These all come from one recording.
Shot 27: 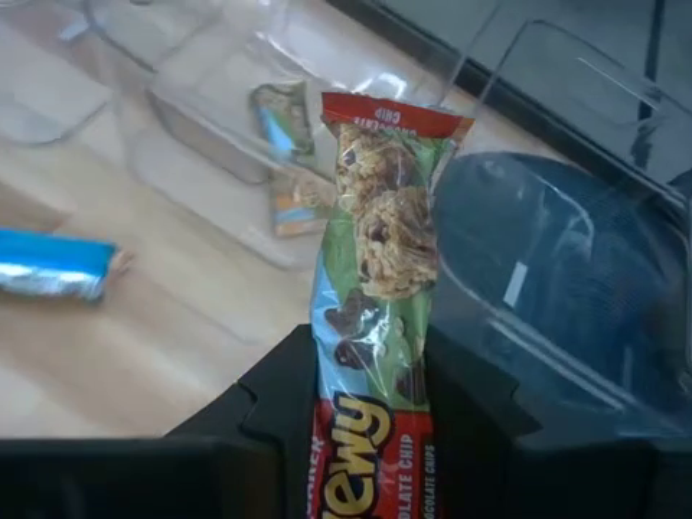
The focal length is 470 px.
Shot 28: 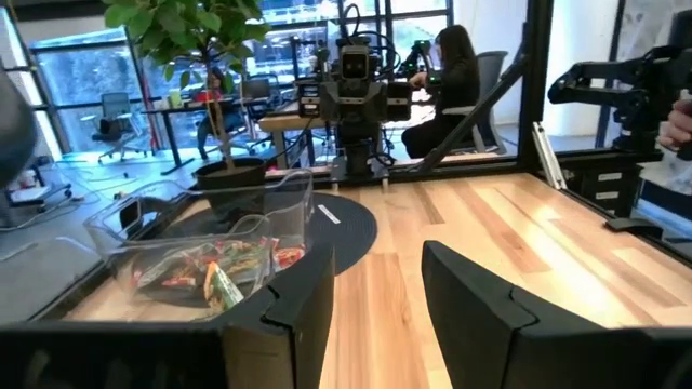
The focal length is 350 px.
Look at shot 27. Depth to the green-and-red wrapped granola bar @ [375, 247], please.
Measured from the camera, the green-and-red wrapped granola bar @ [375, 247] is 4.0 inches away.
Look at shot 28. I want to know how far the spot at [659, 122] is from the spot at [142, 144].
The distance of the spot at [659, 122] from the spot at [142, 144] is about 205.0 inches.
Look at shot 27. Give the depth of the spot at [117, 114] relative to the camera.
The camera is separated from the spot at [117, 114] by 12.1 inches.
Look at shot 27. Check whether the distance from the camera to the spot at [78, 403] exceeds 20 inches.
no
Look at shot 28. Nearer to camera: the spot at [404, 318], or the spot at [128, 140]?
Comparing the spot at [404, 318] with the spot at [128, 140], the nearer to the camera is the spot at [404, 318].
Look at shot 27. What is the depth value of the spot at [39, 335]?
Relative to the camera, the spot at [39, 335] sits at a depth of 9.0 inches.
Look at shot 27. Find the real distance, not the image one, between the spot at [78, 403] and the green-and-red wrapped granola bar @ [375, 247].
The actual distance between the spot at [78, 403] and the green-and-red wrapped granola bar @ [375, 247] is close to 7.8 inches.
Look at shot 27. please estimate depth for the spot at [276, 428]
The camera sees the spot at [276, 428] at a depth of 2.4 inches.
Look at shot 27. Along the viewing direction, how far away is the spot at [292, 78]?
From the lens, the spot at [292, 78] is about 14.9 inches away.
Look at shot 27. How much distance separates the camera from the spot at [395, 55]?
The camera sees the spot at [395, 55] at a depth of 17.4 inches.
